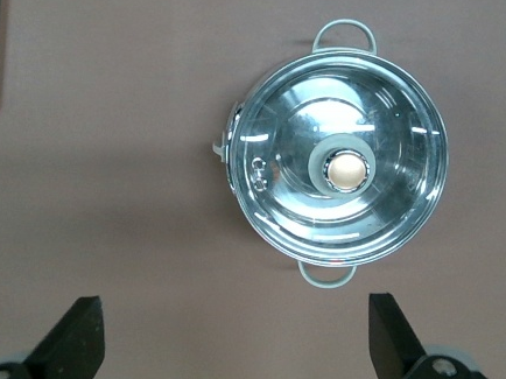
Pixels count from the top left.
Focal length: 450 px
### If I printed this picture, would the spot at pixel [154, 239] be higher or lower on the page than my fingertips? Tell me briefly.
In the picture, the spot at pixel [154, 239] appears higher than the fingertips.

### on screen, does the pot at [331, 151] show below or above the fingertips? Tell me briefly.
The pot at [331, 151] appears above the fingertips in the image.

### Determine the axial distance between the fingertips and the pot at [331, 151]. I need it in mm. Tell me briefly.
About 292 millimetres.

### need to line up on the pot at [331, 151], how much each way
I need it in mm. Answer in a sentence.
The move is 79 millimetres right and 13 millimetres up.

